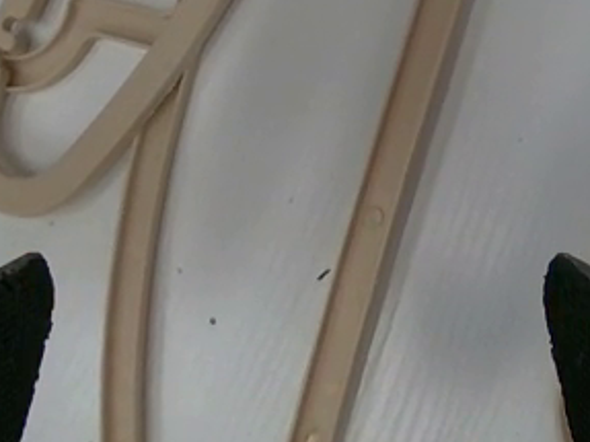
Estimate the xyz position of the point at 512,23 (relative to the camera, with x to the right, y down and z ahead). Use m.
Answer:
(0.075, -0.068, 0.270)

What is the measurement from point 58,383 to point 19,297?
8.27 inches

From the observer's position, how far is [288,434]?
0.291 meters

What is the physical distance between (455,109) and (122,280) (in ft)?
0.475

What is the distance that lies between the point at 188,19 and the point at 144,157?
0.186 ft

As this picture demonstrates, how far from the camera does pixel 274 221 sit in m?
0.300

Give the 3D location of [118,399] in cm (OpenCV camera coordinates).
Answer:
(-6.8, 6.9, 31.9)

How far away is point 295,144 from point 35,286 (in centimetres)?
16.7

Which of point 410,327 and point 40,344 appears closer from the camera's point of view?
point 40,344

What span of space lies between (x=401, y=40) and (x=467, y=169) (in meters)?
0.052

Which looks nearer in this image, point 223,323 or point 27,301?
point 27,301

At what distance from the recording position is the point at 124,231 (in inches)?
12.67

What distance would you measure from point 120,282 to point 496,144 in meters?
0.154

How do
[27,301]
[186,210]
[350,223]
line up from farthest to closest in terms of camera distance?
1. [186,210]
2. [350,223]
3. [27,301]

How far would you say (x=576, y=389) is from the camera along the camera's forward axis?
0.134 meters

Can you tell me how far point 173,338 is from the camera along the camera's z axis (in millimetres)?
313

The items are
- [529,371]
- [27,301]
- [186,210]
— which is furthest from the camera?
[186,210]

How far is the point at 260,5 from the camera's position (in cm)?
30.6

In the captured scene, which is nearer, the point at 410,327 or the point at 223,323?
the point at 410,327

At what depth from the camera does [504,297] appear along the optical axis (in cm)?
26.7

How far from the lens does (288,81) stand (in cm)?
30.0

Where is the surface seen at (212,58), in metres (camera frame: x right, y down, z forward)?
(-0.032, -0.064, 0.313)

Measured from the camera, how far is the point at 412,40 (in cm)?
28.1
